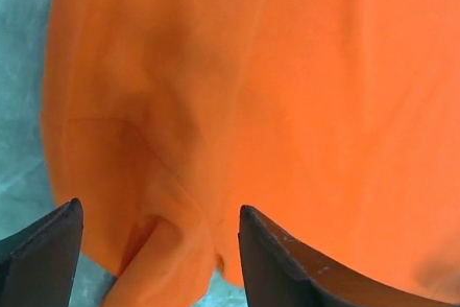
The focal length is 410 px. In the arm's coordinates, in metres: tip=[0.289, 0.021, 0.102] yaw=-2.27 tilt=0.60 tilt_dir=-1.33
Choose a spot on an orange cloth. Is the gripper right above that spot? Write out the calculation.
Orange cloth: at (304, 66)
Spot straight below the gripper: (107, 137)
Gap right in the image ≈ 0.125 m
Gap up in the image ≈ 0.031 m
Image right, in the arm's axes = (cos(yaw), sin(yaw)) = (cos(-2.27), sin(-2.27)) = (-0.644, -0.765)
Image up, in the arm's axes = (-sin(yaw), cos(yaw)) = (0.765, -0.644)
Move = gap right × image right + gap up × image up = 0.125 × (-0.644, -0.765) + 0.031 × (0.765, -0.644) = (-0.057, -0.116) m
New position = tip + move = (0.289, 0.021) + (-0.057, -0.116) = (0.232, -0.095) m
Distance to move = √((-0.057)² + (-0.116)²) = 0.129 m
Lined up (within 0.02 m)? 0.129 ≥ 0.02, so no
